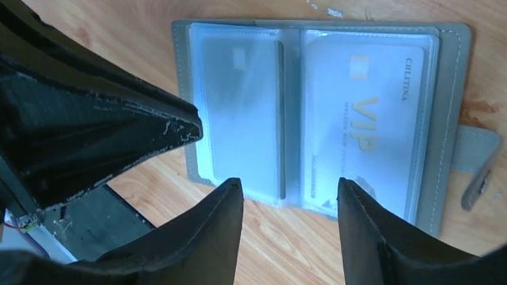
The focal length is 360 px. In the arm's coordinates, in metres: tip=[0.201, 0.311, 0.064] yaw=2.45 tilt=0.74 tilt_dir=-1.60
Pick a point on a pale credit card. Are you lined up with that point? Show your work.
Pale credit card: at (363, 68)
Spot straight below the gripper: (319, 156)
Offset right in the picture ≈ 0.021 m
Offset up in the picture ≈ 0.046 m
Picture right, in the arm's axes = (cos(yaw), sin(yaw)) = (cos(2.45), sin(2.45)) = (-0.770, 0.638)
Picture up, in the arm's axes = (-sin(yaw), cos(yaw)) = (-0.638, -0.770)
Move = offset right × picture right + offset up × picture up = 0.021 × (-0.770, 0.638) + 0.046 × (-0.638, -0.770) = (-0.046, -0.022) m
New position = tip + move = (0.201, 0.311) + (-0.046, -0.022) = (0.155, 0.289) m
Distance to move = √((-0.046)² + (-0.022)²) = 0.051 m
Lined up (within 0.02 m)? 0.051 ≥ 0.02, so no
